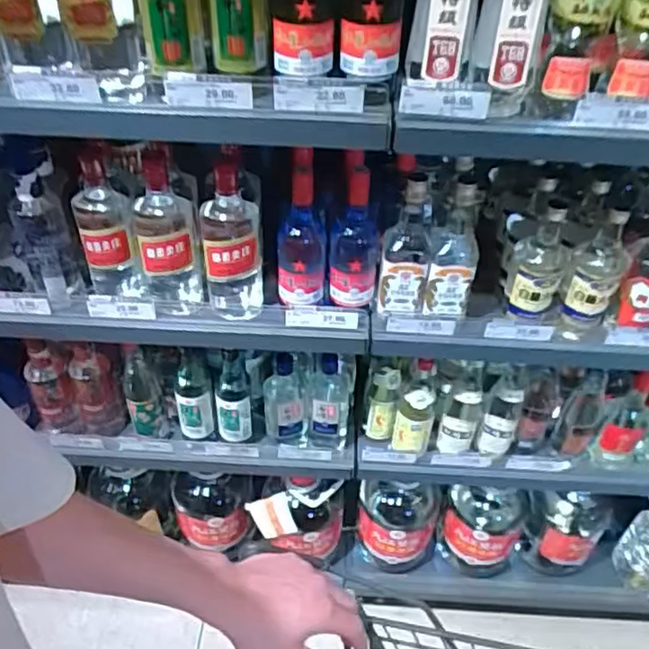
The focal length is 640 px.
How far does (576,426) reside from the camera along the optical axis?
112.1 cm

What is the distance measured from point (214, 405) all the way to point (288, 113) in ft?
1.88

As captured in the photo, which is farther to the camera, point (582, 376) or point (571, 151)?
point (582, 376)

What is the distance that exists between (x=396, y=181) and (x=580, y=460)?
603mm

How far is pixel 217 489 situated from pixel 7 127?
0.81 meters

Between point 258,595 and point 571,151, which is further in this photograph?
point 571,151

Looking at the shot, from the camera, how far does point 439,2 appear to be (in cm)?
68.5

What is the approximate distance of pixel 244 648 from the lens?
556 millimetres

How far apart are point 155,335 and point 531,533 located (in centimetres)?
92.1

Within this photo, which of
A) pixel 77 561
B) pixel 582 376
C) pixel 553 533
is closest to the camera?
pixel 77 561

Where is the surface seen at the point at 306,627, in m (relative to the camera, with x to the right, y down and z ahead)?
(-0.016, 0.272, 0.575)

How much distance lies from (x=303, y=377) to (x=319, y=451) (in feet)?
0.50

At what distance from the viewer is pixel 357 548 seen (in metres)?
1.40

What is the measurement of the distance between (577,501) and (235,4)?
3.713 feet

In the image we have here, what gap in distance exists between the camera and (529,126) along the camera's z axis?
741 mm

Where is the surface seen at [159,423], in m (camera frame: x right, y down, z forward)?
(-0.305, 0.184, 1.181)

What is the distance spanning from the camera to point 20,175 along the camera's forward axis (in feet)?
2.77

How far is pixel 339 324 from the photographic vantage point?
3.168 feet

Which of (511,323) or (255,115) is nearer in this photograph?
(255,115)

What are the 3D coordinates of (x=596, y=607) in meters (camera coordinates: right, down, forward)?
(0.601, 0.625, 1.418)

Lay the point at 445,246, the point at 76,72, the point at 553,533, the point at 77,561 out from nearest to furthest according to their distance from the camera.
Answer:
1. the point at 77,561
2. the point at 76,72
3. the point at 445,246
4. the point at 553,533

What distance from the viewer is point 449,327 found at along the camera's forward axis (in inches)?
37.90

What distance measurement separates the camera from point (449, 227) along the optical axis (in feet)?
2.96
